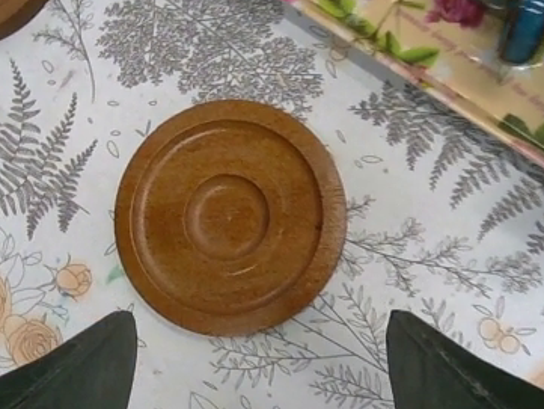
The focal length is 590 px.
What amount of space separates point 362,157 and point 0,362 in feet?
0.68

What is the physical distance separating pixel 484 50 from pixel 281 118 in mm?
96

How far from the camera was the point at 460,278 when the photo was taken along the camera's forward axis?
26.1cm

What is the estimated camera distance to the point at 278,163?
274mm

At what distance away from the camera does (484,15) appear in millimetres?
273

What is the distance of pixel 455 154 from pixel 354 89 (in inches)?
2.19

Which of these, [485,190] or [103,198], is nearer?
[485,190]

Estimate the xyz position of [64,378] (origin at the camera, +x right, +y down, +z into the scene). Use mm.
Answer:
(-35, 29, 97)

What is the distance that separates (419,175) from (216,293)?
107 millimetres

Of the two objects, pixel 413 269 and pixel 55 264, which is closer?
pixel 413 269

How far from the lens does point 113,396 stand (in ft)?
0.42

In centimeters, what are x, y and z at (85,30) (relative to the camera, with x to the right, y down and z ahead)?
(-9.7, -9.0, 31.3)

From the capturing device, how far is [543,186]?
26.2 centimetres

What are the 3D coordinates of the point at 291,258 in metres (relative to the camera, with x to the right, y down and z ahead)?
(0.009, 0.025, 0.267)

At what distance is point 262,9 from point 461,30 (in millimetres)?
95

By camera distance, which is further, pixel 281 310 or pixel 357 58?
pixel 357 58

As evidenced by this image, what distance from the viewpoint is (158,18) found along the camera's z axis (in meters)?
0.31

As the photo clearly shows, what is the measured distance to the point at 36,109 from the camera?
1.021ft

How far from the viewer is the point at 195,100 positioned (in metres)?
0.30

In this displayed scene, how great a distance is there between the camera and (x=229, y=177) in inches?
11.00

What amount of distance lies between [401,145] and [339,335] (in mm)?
91
